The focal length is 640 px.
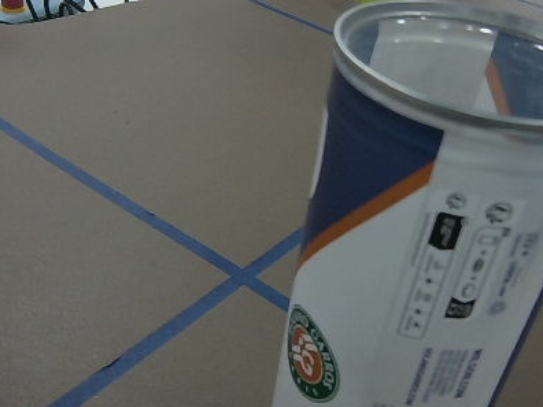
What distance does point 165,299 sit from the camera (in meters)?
0.367

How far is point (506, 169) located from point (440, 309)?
0.042m

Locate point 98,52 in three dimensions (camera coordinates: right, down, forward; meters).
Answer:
(-0.167, -0.146, 0.623)

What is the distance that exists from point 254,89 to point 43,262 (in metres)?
0.286

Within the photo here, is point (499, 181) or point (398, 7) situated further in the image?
point (398, 7)

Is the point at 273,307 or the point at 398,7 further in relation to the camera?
the point at 273,307

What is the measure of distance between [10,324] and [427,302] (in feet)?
0.842

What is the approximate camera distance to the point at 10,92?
539 mm

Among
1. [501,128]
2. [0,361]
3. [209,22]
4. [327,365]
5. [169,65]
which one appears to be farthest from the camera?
[209,22]

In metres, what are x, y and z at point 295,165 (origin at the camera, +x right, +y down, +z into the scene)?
(0.019, -0.030, 0.500)

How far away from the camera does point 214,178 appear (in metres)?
0.472

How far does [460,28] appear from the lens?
18.3cm

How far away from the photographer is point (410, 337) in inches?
6.42

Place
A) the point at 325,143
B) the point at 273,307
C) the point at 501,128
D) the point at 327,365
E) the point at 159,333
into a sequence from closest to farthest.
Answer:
1. the point at 501,128
2. the point at 325,143
3. the point at 327,365
4. the point at 159,333
5. the point at 273,307

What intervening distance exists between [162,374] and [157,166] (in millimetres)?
192

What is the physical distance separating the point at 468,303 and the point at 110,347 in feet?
0.752

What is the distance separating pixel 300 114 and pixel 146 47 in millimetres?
189

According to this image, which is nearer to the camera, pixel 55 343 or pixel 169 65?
pixel 55 343

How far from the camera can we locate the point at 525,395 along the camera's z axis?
1.110ft

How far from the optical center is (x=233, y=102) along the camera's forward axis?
22.62 inches

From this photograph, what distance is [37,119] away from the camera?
1.675 feet

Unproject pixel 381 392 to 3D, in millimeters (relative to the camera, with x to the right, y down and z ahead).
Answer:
(31, 53, 177)

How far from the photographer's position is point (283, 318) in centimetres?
36.5
